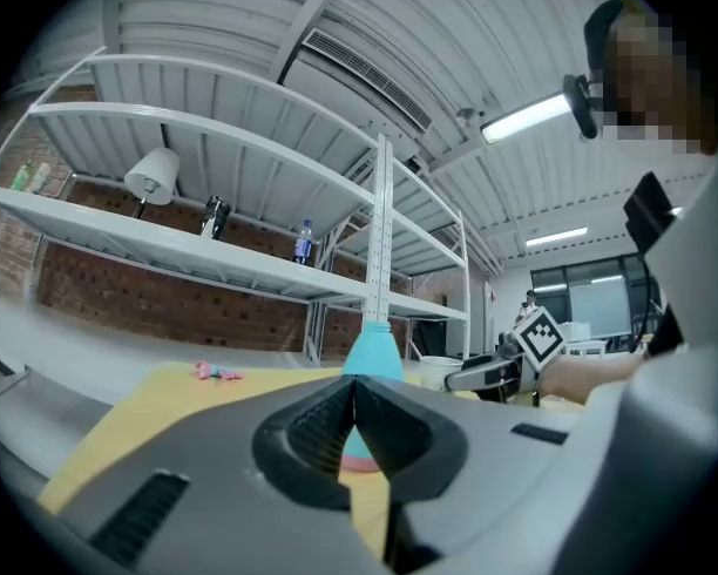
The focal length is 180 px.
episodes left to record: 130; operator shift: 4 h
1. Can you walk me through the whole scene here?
A dark two-fingered gripper is in the foreground, in front of a teal, bottle-like object standing at a yellow surface. Behind it, tall white metal shelves hold a white-shaded lamp, bottles and a dark cylindrical object against a brick wall. To the right are a white cup, a square black-and-white marker and a person's arm, with bright lights on the ceiling above.
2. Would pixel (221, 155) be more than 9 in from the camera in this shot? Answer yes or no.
yes
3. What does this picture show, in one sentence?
It shows a wide-angle view past a gripper toward a teal object, a yellow surface and white metal shelving in a room with brick walls.
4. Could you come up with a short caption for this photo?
Robot gripper facing workshop shelves
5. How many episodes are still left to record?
130 episodes
